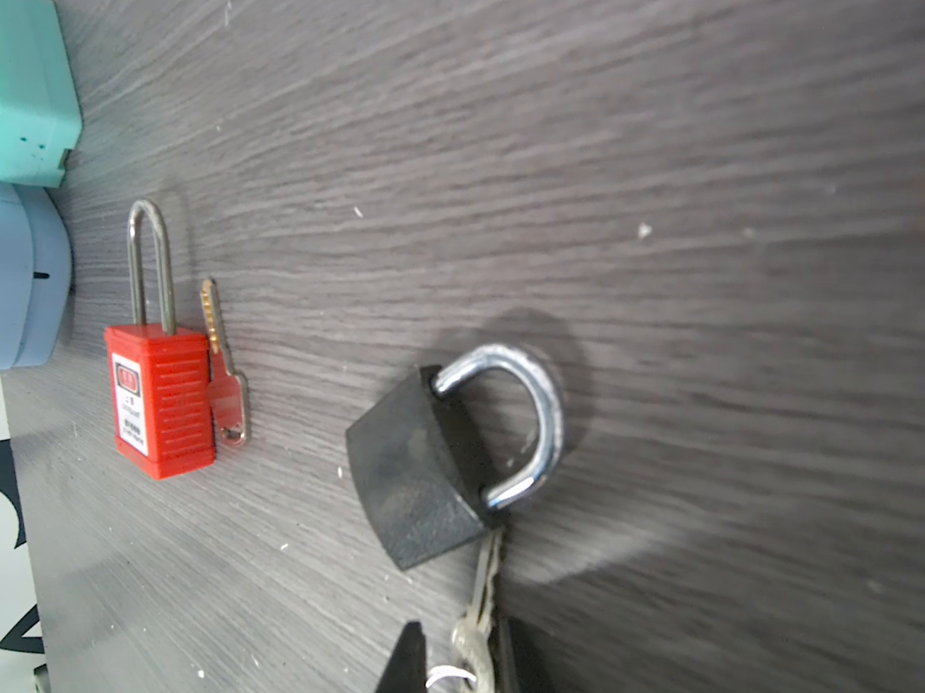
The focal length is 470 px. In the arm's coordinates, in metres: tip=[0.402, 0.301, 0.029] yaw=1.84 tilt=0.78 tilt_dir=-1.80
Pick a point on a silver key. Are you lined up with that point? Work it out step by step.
Silver key: pixel (482, 607)
Spot straight below the gripper: (474, 632)
Offset right in the image: about 0.000 m
Offset up in the image: about 0.004 m
Image right, in the arm's axes = (cos(yaw), sin(yaw)) = (cos(1.84), sin(1.84)) = (-0.266, 0.964)
Image up, in the arm's axes = (-sin(yaw), cos(yaw)) = (-0.964, -0.266)
Move = offset right * image right + offset up * image up = 0.000 * (-0.266, 0.964) + 0.004 * (-0.964, -0.266) = (-0.004, -0.001) m
Goal = tip + move = (0.402, 0.301) + (-0.004, -0.001) = (0.398, 0.300) m
Length of the move = sqrt((-0.004)^2 + (-0.001)^2) = 0.004 m
Lined up (within 0.02 m)? 0.004 < 0.02, so yes
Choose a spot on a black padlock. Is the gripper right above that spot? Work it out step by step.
Black padlock: pixel (419, 465)
Spot straight below the gripper: (474, 632)
Offset right in the image: about -0.006 m
Offset up in the image: about 0.034 m
Image right, in the arm's axes = (cos(yaw), sin(yaw)) = (cos(1.84), sin(1.84)) = (-0.266, 0.964)
Image up, in the arm's axes = (-sin(yaw), cos(yaw)) = (-0.964, -0.266)
Move = offset right * image right + offset up * image up = -0.006 * (-0.266, 0.964) + 0.034 * (-0.964, -0.266) = (-0.031, -0.015) m
Goal = tip + move = (0.402, 0.301) + (-0.031, -0.015) = (0.371, 0.286) m
Length of the move = sqrt((-0.031)^2 + (-0.015)^2) = 0.034 m
Lined up (within 0.02 m)? 0.034 >= 0.02, so no
